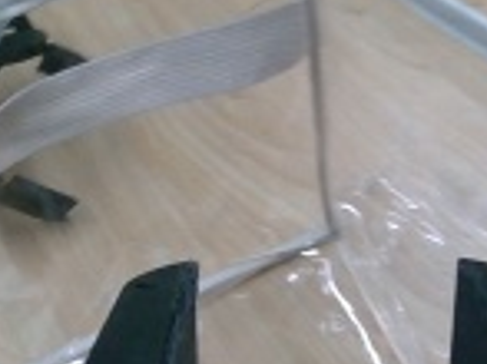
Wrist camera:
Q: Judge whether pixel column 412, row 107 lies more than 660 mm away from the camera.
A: no
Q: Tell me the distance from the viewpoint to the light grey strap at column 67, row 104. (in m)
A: 0.282 m, roughly.
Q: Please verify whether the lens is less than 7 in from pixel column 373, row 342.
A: no
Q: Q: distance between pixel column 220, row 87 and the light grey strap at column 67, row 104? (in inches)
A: Around 2.3 in, point to point.
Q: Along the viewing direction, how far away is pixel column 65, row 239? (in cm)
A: 42.6 cm.
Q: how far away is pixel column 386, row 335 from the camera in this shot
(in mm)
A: Estimated at 362 mm.
